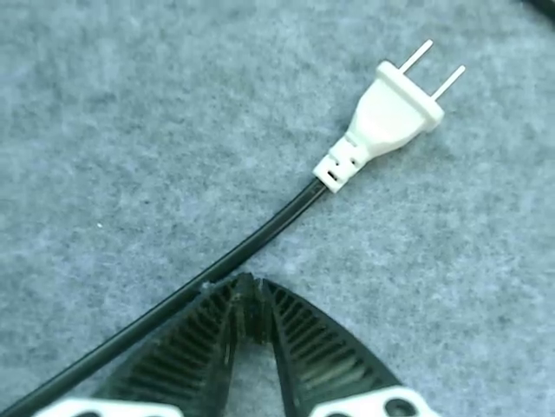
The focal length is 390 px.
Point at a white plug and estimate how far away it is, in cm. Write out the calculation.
Pixel: (394, 112)
Edge pixels: (359, 101), (414, 136)
Size in the image = √((414 − 359)² + (136 − 101)²) = 65 px
Actual size ≈ 2.0 cm
Depth = focal length × actual size ÷ size in the image = 390 × 2.0 ÷ 65 = 12.0 cm
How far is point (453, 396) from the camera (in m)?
0.127
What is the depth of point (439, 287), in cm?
13.0
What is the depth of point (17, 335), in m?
0.124
